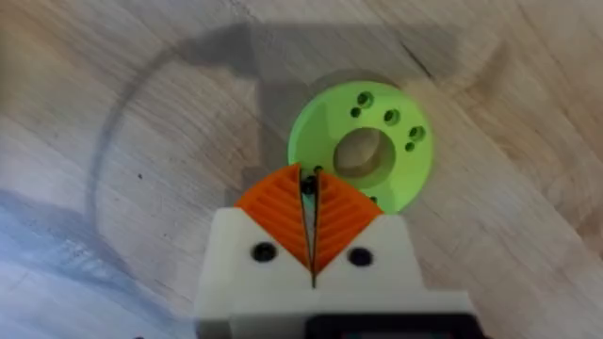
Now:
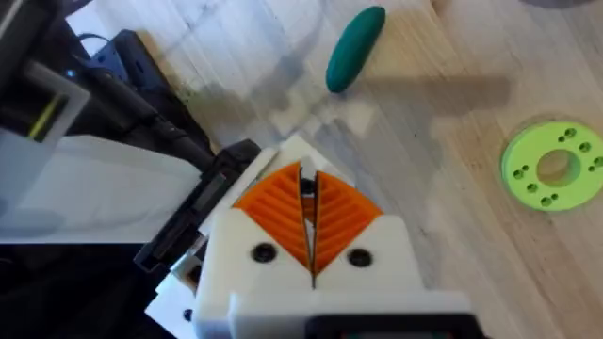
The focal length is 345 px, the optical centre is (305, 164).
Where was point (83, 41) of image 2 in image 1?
out of view
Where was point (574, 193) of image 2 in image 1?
[399, 189]
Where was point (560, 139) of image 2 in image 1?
[353, 113]
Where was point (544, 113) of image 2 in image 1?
[320, 78]
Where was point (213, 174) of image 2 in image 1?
moved
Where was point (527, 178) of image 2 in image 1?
hidden
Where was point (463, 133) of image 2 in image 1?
[212, 145]
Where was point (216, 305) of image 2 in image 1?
on the gripper
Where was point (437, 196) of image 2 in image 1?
hidden
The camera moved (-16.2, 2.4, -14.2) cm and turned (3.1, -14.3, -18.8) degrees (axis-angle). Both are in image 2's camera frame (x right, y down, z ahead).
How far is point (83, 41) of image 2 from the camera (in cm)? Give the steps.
Match in image 1: out of view, so can't triangulate
Estimated depth ≈ 41.6 cm
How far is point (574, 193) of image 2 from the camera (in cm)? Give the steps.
Match in image 1: (399, 189)
Lens distortion: small
Without the rotation = (399, 189) rotated by (-3.1, 14.3, 18.8) degrees = (482, 259)
Parallax in x = 482 − 574 = -92 px
Pixels from centre = 482 − 305 = 177 px
Depth = (focal length × move right − pixels from centre × move ahead) ÷ parallax = (345 × (-16.2) − 177 × (-14.2)) ÷ (-92) = (-5589 − (-2513.4)) ÷ (-92) = -3075.6 ÷ (-92) = 33.4 cm
